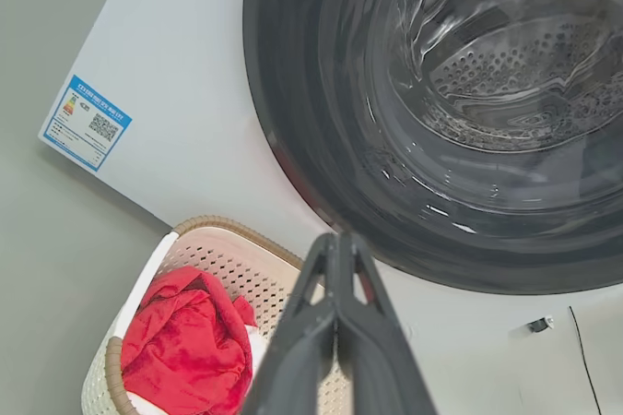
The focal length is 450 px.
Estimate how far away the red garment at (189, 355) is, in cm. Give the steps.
Real size: about 13.1 cm
Endpoints: (163, 410), (223, 289)
Size in the image = sqrt((223 - 163)^2 + (410 - 289)^2) = 135 px
Distance from the camera = focal length * real size / size in the image = 450 * 13.1 / 135 = 43.7 cm
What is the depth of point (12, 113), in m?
0.547
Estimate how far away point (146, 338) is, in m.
0.423
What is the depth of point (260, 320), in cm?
60.7
